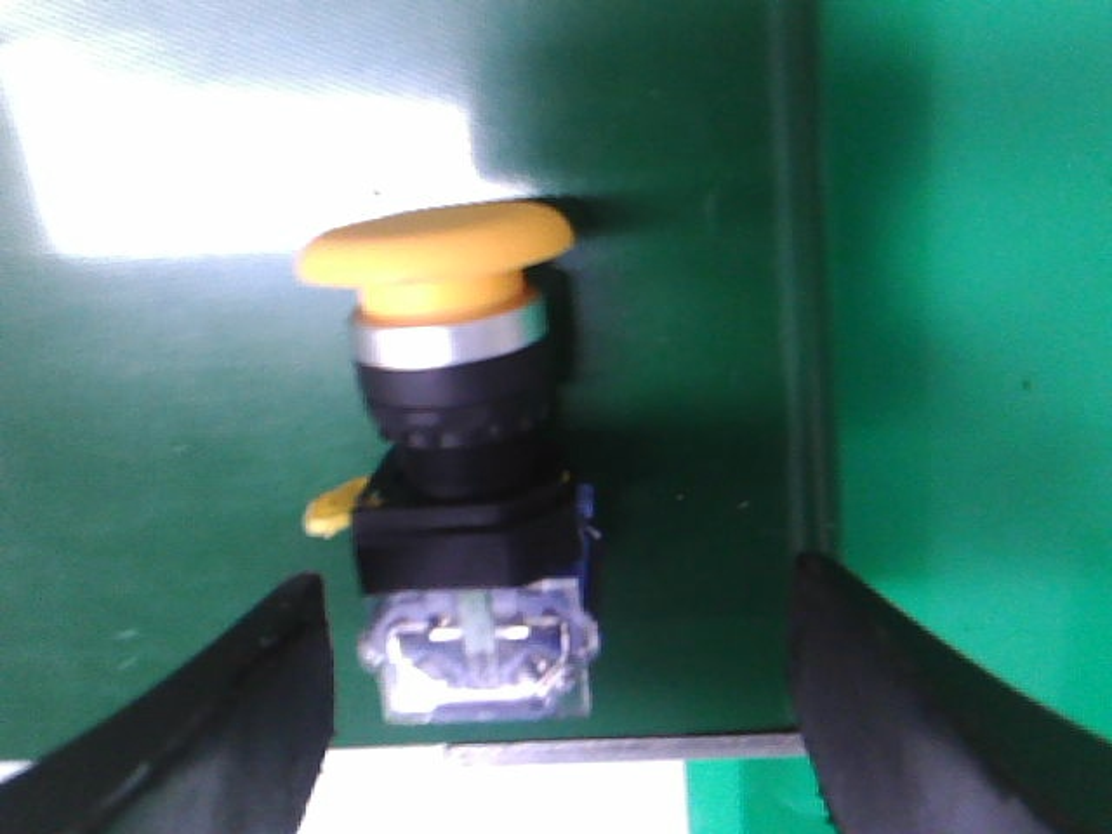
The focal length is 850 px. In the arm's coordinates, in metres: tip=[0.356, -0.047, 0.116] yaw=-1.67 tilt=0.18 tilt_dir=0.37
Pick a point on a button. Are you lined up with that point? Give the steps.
Button: pixel (461, 452)
Going straight down, the gripper lands at: (580, 575)
Error right in the image ≈ -0.017 m
Error up in the image ≈ 0.021 m
Image right, in the arm's axes = (cos(yaw), sin(yaw)) = (cos(-1.67), sin(-1.67)) = (-0.099, -0.995)
Image up, in the arm's axes = (-sin(yaw), cos(yaw)) = (0.995, -0.099)
Move = error right * image right + error up * image up = -0.017 * (-0.099, -0.995) + 0.021 * (0.995, -0.099) = (0.023, 0.015) m
Goal = tip + move = (0.356, -0.047) + (0.023, 0.015) = (0.379, -0.032) m
Distance to move = sqrt(0.023^2 + 0.015^2) = 0.027 m
Lined up (within 0.02 m)? 0.027 >= 0.02, so no
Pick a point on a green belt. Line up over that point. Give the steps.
Green belt: pixel (940, 261)
Going straight down, the gripper lands at: (580, 575)
Error right in the image ≈ 0.081 m
Error up in the image ≈ 0.043 m
Image right, in the arm's axes = (cos(yaw), sin(yaw)) = (cos(-1.67), sin(-1.67)) = (-0.099, -0.995)
Image up, in the arm's axes = (-sin(yaw), cos(yaw)) = (0.995, -0.099)
Move = error right * image right + error up * image up = 0.081 * (-0.099, -0.995) + 0.043 * (0.995, -0.099) = (0.035, -0.085) m
Goal = tip + move = (0.356, -0.047) + (0.035, -0.085) = (0.391, -0.132) m
Distance to move = sqrt(0.035^2 + (-0.085)^2) = 0.092 m
Already lined up (within 0.02 m)? 0.092 >= 0.02, so no
